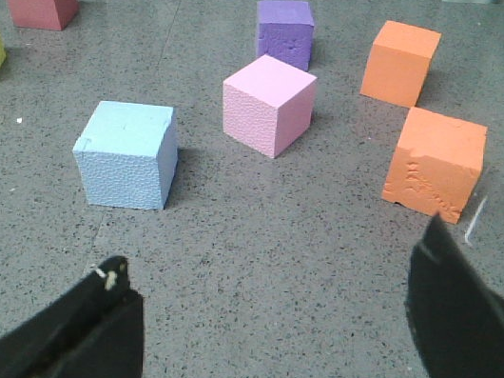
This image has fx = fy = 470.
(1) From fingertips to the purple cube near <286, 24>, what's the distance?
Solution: Around 420 millimeters to the purple cube near <286, 24>.
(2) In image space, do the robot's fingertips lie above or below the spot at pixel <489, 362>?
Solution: The robot's fingertips appear above the spot at pixel <489, 362> in the photo.
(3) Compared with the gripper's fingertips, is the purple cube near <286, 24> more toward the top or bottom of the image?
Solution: The purple cube near <286, 24> is nearer the top of the image than the gripper's fingertips.
